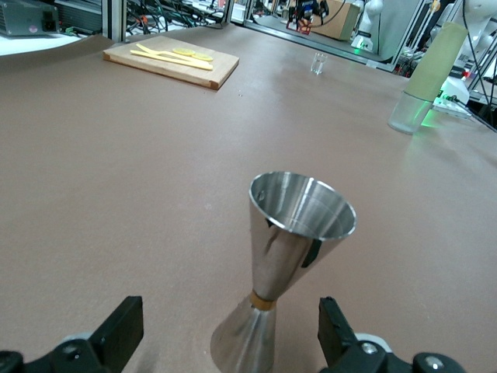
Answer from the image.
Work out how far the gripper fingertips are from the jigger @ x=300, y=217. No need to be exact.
6 centimeters
